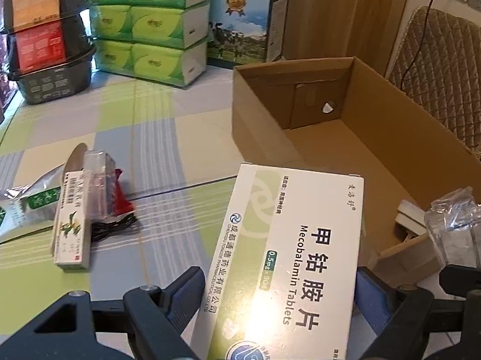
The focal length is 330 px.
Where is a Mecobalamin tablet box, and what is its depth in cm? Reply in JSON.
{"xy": [291, 261], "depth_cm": 14.9}
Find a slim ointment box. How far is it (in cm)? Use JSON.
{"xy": [72, 223], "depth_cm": 32.9}
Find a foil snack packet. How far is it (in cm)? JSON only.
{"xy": [1, 217], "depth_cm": 31.7}
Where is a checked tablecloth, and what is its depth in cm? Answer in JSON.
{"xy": [163, 142], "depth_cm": 49.7}
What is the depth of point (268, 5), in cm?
56.3
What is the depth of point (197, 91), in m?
0.61
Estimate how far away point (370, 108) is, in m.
0.51
